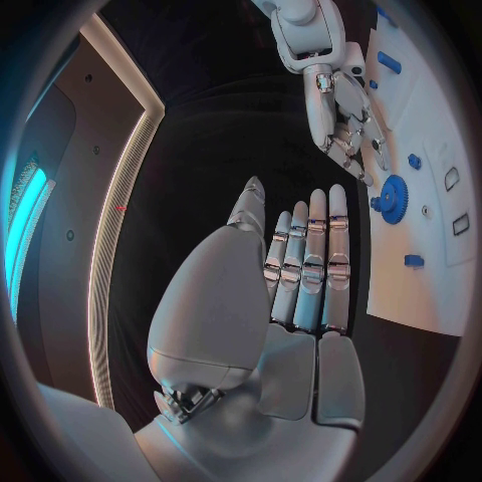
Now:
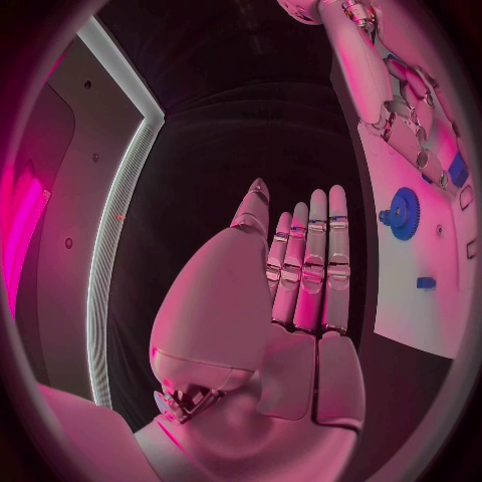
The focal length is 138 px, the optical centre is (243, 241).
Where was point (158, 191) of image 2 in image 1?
[159, 182]
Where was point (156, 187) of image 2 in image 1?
[157, 178]
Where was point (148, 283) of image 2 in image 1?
[149, 273]
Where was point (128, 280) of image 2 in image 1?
[129, 271]
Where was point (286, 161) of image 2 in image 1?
[286, 153]
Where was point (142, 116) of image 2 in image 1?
[142, 109]
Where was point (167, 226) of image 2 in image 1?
[168, 216]
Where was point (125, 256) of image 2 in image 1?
[125, 247]
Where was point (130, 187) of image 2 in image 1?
[130, 178]
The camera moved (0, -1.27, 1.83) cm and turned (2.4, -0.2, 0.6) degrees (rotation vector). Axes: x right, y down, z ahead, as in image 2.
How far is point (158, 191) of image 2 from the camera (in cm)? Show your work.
In image 1: (159, 182)
Lens distortion: too large to triangulate
Estimated depth ≈ 90.3 cm
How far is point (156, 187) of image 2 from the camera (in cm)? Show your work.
In image 1: (157, 178)
Lens distortion: too large to triangulate
Estimated depth ≈ 92.6 cm
